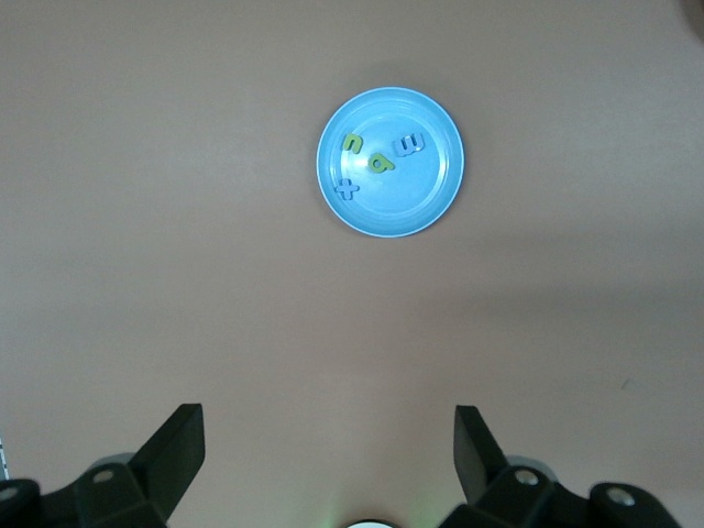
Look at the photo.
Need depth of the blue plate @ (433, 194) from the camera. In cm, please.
around 59.2 cm
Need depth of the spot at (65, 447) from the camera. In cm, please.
around 72.7 cm
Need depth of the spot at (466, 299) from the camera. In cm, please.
around 62.4 cm
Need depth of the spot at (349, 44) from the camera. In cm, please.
around 57.6 cm
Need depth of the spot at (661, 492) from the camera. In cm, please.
around 65.0 cm
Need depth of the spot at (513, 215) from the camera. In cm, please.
around 59.7 cm
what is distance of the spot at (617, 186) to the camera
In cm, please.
around 58.0 cm
